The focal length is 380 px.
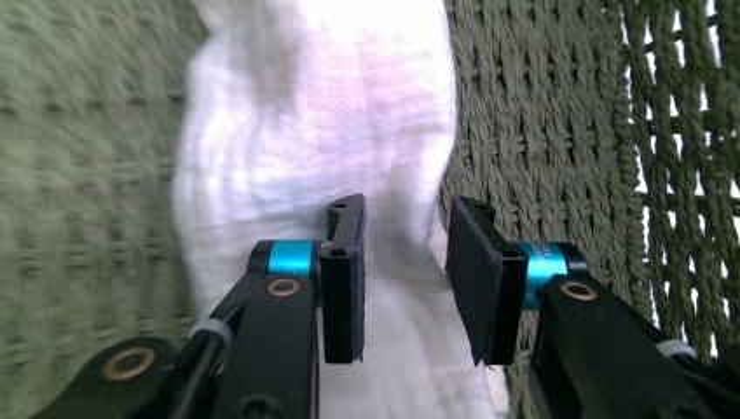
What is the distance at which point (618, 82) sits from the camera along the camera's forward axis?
13.8 centimetres

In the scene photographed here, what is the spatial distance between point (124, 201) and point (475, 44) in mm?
119

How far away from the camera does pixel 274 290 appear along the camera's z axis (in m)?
0.069

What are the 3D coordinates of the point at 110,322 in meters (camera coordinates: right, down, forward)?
(-0.073, 0.032, 0.106)

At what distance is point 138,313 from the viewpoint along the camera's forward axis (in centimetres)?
10.7

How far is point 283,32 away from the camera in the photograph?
0.346ft

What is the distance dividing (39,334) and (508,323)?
12.1cm

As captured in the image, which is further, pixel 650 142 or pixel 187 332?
pixel 650 142

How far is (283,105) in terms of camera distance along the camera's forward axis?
0.094m

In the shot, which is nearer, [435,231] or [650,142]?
[435,231]

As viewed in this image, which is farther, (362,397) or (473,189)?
(473,189)

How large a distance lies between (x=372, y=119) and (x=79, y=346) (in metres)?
0.102

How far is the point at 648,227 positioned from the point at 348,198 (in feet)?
0.379

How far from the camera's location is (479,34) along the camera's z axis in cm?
12.7

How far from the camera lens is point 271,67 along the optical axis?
0.315ft

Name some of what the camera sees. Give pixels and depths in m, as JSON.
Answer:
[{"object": "cloth", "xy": [297, 138], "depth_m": 0.092}]

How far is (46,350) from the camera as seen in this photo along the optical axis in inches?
4.04

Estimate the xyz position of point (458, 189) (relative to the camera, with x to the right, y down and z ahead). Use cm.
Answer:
(2.9, -0.7, 12.6)
